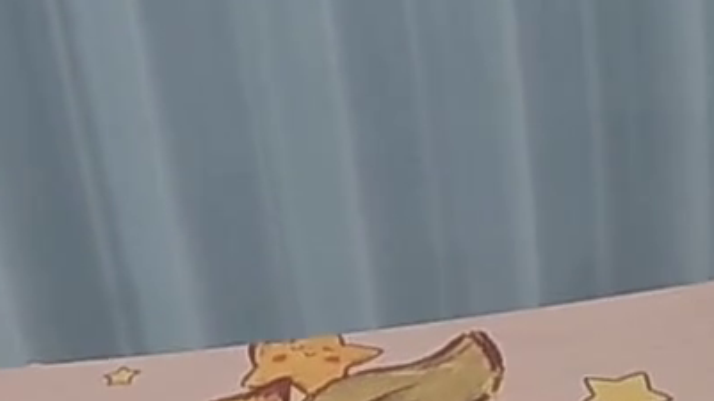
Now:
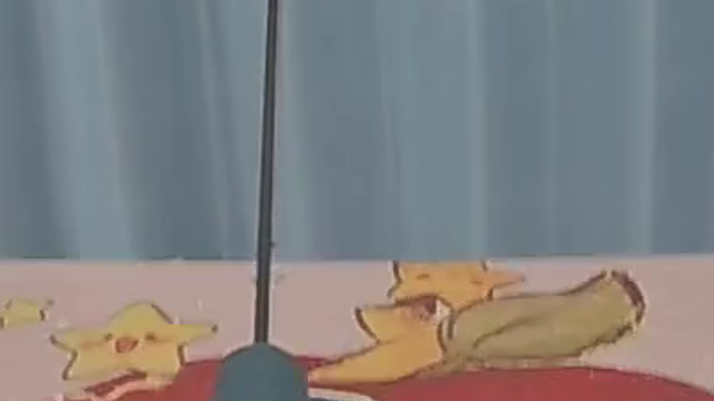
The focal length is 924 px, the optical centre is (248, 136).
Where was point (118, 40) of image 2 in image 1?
out of view
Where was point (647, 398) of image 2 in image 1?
out of view
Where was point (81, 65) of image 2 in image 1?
out of view
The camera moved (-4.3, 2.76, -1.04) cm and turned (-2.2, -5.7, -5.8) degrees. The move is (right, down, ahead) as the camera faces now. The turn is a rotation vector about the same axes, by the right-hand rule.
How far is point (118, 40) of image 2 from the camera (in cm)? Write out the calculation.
Same point in image 1: out of view, so can't triangulate
Depth ≈ 103.6 cm
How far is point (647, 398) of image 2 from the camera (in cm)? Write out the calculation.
Same point in image 1: out of view, so can't triangulate
Depth ≈ 36.5 cm
